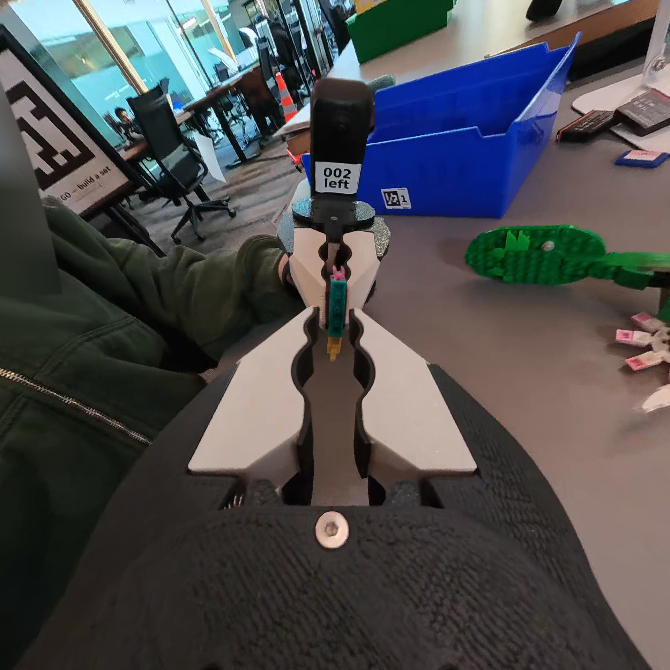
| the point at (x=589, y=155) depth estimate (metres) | 0.339 |
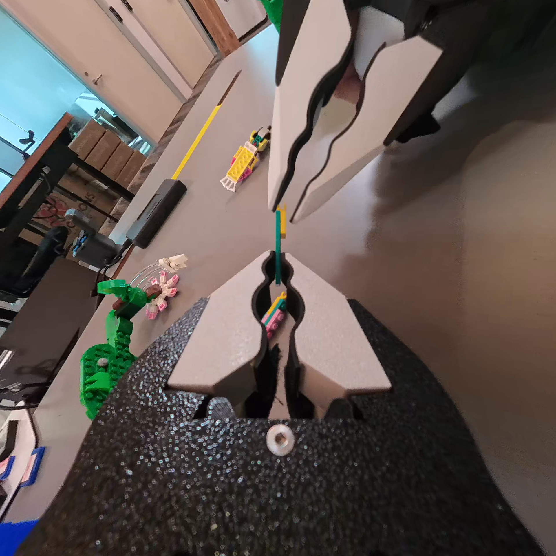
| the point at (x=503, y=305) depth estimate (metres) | 0.117 |
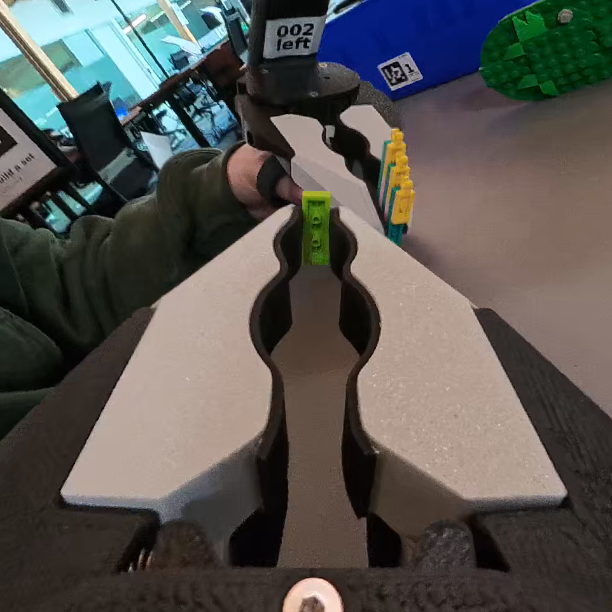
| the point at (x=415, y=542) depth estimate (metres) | 0.078 |
